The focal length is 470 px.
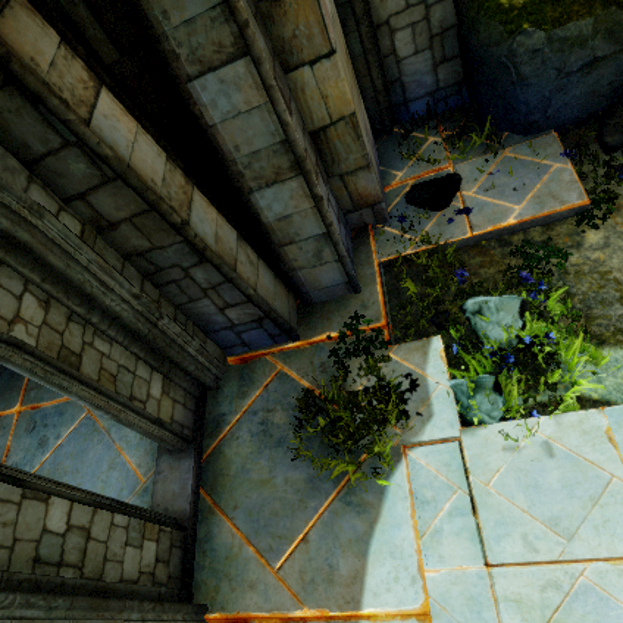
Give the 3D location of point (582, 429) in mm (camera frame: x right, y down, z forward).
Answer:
(2227, 999, 3979)

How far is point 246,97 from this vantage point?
3864 mm

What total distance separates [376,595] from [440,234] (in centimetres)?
387

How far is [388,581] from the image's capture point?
3.81 meters

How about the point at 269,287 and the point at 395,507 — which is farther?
the point at 269,287

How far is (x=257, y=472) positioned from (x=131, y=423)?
138 cm

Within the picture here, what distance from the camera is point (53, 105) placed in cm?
301

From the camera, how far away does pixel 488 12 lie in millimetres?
5373

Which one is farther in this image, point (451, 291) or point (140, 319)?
point (451, 291)

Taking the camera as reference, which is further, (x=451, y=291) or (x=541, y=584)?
(x=451, y=291)

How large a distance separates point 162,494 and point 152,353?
5.09ft

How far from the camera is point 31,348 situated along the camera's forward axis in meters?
3.32

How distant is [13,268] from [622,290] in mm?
5335

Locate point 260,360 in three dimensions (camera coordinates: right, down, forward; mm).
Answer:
(-617, 603, 5509)

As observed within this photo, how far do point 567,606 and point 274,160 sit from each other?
420 centimetres

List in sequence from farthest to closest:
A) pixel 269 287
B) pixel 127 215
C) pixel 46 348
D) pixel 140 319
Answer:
pixel 269 287
pixel 140 319
pixel 127 215
pixel 46 348

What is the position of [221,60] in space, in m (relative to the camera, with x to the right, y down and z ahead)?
(-0.69, -1.85, 3.66)

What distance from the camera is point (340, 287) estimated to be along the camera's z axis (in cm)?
549

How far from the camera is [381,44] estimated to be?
6057 millimetres

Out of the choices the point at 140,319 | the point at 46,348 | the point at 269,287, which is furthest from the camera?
the point at 269,287

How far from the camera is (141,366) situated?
4530mm

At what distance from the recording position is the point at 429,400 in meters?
4.54

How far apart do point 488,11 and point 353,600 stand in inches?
235
